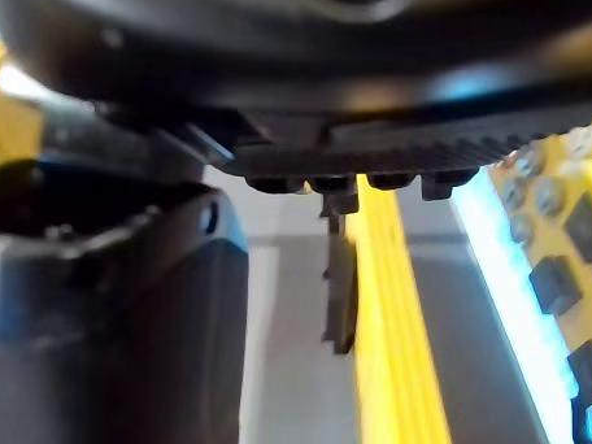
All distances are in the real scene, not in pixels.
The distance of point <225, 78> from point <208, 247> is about 3.1 centimetres.
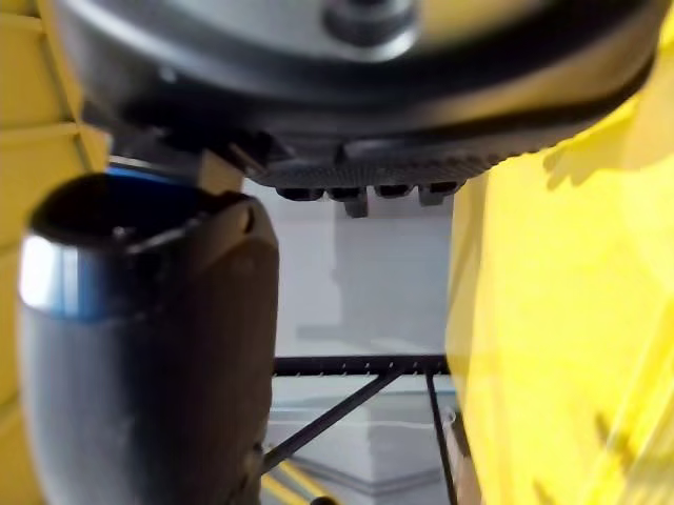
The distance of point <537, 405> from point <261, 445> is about 29.7 centimetres.
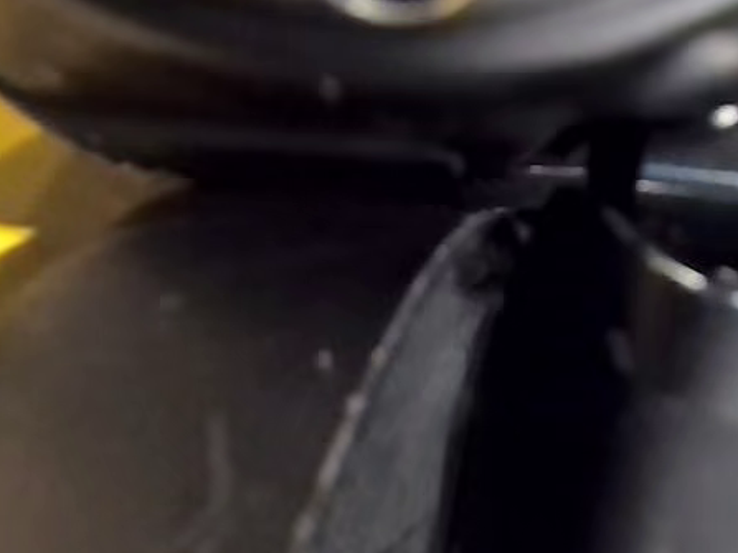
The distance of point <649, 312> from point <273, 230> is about 4.4 centimetres.
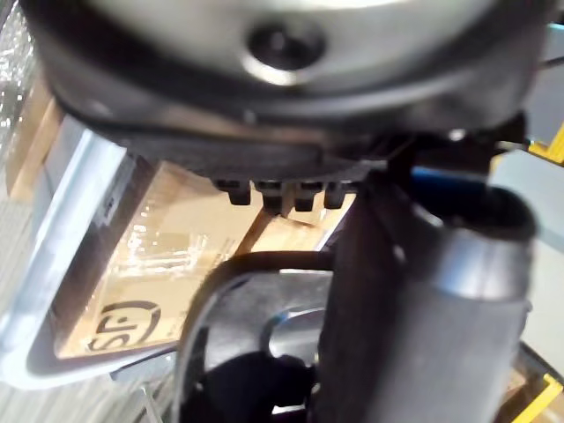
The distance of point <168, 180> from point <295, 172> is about 19.1 centimetres.
